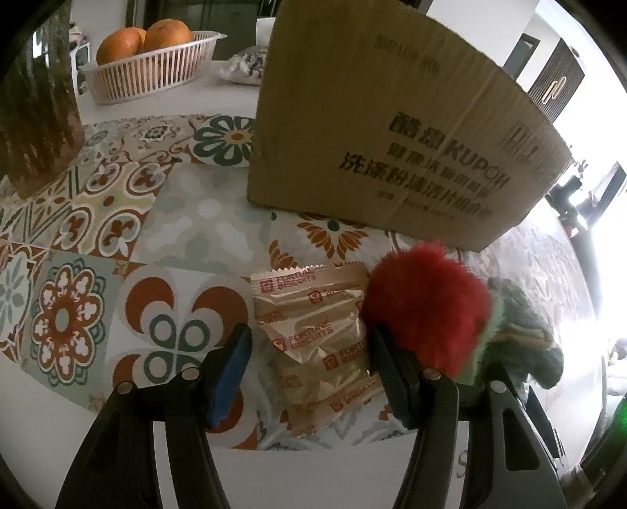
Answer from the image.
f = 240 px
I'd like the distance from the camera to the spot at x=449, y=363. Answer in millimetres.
99 mm

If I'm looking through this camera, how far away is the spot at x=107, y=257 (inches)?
4.8 in

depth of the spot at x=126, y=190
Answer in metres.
0.149 m

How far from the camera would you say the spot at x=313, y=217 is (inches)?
7.1 in

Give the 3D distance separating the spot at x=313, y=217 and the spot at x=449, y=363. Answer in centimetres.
13.6 cm

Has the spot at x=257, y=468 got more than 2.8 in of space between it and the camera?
Yes

